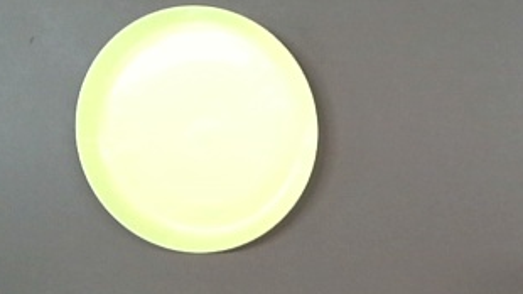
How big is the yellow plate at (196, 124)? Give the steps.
Real size ≈ 18.6 cm
Edge pixels: (196, 5), (196, 252)
Size in pixels = 252 − 5 = 247 px
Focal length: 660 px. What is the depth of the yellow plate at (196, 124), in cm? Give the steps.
Depth = focal length × real size / size in pixels = 660 × 18.6 / 247 = 49.7 cm
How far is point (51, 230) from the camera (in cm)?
52.2
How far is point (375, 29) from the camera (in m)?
0.493
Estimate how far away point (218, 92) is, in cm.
49.9
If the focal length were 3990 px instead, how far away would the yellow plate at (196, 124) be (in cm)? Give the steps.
Depth = focal length × real size / size in pixels = 3990 × 18.6 / 247 = 300.5 cm
